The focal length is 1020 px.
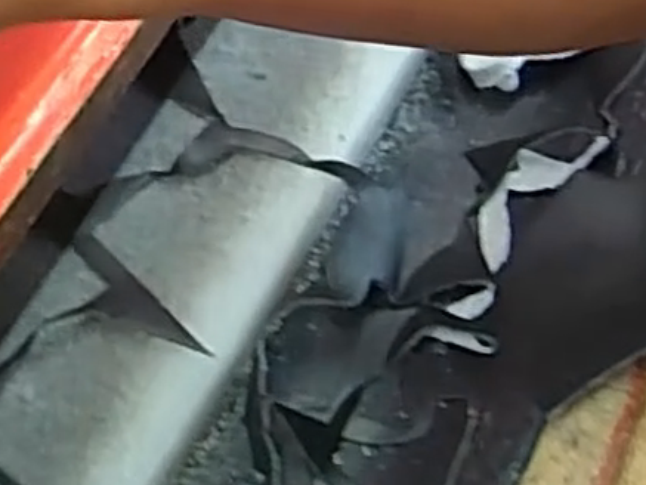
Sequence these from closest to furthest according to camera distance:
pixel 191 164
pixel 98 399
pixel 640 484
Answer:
pixel 640 484 < pixel 98 399 < pixel 191 164

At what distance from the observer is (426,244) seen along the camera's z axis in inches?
21.10

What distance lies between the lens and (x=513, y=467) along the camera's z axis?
45.2cm

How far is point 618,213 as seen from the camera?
0.509m

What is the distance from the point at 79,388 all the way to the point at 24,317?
44 millimetres

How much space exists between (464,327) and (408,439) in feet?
0.201

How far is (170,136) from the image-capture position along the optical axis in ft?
1.752

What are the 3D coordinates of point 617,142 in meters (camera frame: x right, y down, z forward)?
(0.158, -0.054, 0.541)

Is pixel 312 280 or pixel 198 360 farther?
pixel 312 280

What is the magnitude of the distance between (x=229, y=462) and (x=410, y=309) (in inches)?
4.54

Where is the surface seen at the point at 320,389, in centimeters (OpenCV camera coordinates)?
(-0.1, 7.2, 50.2)

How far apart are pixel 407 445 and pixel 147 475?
0.392ft

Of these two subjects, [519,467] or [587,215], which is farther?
[587,215]

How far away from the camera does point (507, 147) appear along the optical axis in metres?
0.546

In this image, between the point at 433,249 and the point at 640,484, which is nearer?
the point at 640,484

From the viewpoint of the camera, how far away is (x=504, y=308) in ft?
1.643

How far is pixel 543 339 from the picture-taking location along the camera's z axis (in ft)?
1.574

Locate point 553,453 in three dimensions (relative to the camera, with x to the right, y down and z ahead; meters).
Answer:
(0.106, 0.097, 0.466)

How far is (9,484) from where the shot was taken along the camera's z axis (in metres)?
0.454

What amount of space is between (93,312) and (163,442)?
0.229ft

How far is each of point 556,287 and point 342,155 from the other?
0.422 feet

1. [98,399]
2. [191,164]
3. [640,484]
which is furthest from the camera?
[191,164]

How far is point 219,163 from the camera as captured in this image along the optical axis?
52.6cm
